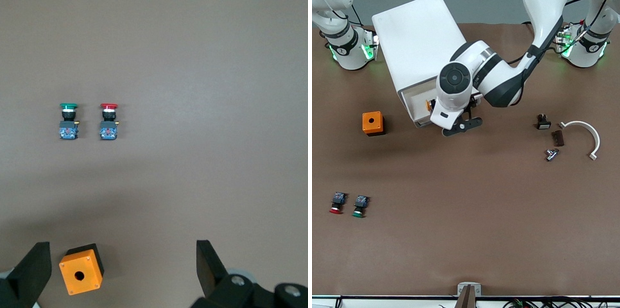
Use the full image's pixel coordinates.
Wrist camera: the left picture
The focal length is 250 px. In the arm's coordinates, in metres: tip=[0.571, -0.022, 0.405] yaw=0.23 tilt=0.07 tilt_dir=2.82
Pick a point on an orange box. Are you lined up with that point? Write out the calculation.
Orange box: pixel (81, 270)
Spot straight below the gripper: (144, 166)
Error right in the image ≈ -0.136 m
Error up in the image ≈ -0.219 m
Image right, in the arm's axes = (cos(yaw), sin(yaw)) = (cos(0.23), sin(0.23)) = (0.974, 0.228)
Image up, in the arm's axes = (-sin(yaw), cos(yaw)) = (-0.228, 0.974)
Move = error right · image right + error up · image up = -0.136 · (0.974, 0.228) + (-0.219) · (-0.228, 0.974) = (-0.083, -0.244) m
Goal = tip + move = (0.571, -0.022) + (-0.083, -0.244) = (0.488, -0.266) m
Length of the move = √((-0.083)² + (-0.244)²) = 0.258 m
Lined up (within 0.02 m)? 0.258 ≥ 0.02, so no
